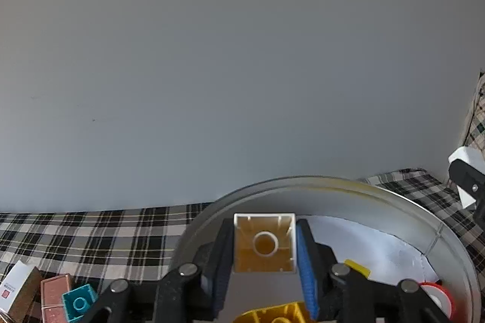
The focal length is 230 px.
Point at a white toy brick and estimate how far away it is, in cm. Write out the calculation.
Pixel: (264, 244)
Endpoints: (264, 213), (264, 272)
Apparent size = 272 − 213 = 59 px
True size ≈ 3.0 cm
Distance = focal length × true size / apparent size = 230 × 3.0 / 59 = 11.7 cm
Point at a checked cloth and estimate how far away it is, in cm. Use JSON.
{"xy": [82, 234], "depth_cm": 23.7}
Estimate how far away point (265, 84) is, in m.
0.299
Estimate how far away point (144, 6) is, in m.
0.207
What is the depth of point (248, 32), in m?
0.261
